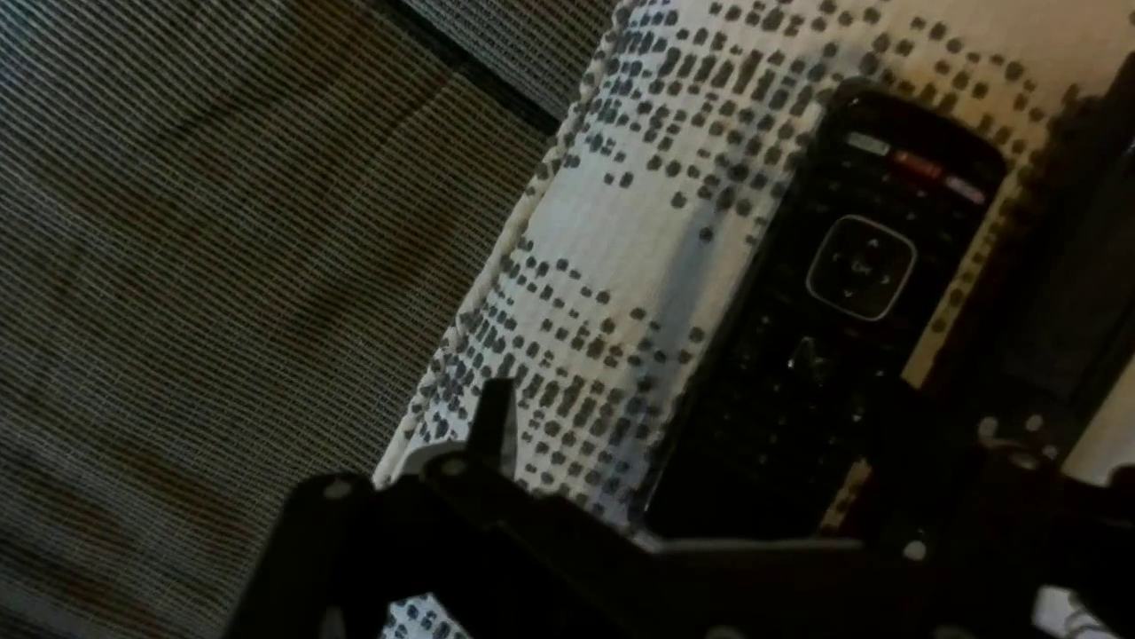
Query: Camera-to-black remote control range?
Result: 182 millimetres
